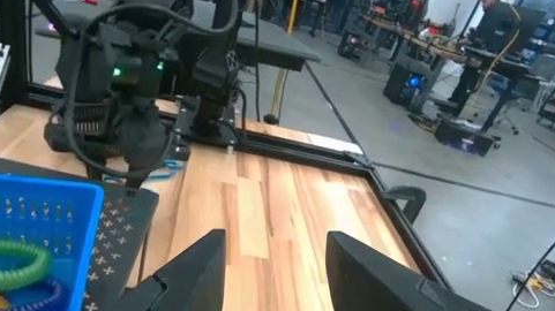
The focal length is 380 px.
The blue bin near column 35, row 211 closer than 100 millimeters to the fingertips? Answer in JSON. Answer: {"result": false}
